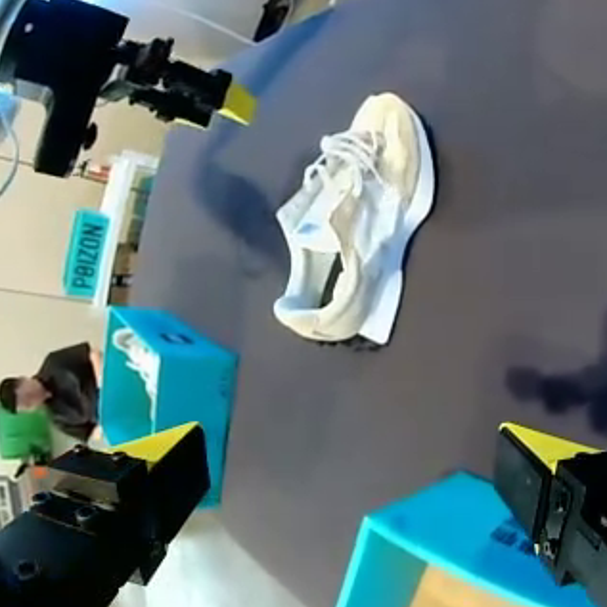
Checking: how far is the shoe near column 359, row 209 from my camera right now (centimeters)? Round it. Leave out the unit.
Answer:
38
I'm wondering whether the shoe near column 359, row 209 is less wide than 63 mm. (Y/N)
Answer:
N.
